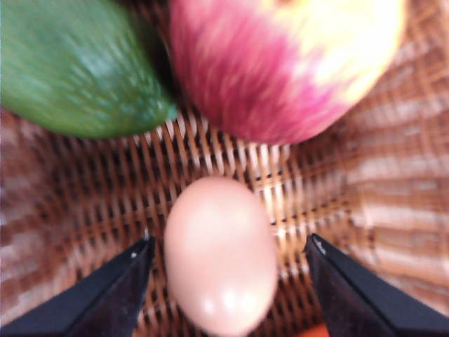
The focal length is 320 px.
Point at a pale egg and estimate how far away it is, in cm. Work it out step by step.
Location: (221, 256)
Endpoints: (164, 256), (276, 256)
Apparent size = 276 - 164 = 112 px
Actual size ≈ 4.2 cm
Depth = focal length * actual size / apparent size = 320 * 4.2 / 112 = 12.0 cm
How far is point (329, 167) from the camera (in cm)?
15.4
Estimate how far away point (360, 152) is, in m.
0.143
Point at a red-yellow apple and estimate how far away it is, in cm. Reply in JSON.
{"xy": [280, 63], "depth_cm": 7.9}
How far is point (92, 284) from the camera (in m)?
0.088
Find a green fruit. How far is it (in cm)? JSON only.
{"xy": [78, 67], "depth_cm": 9.5}
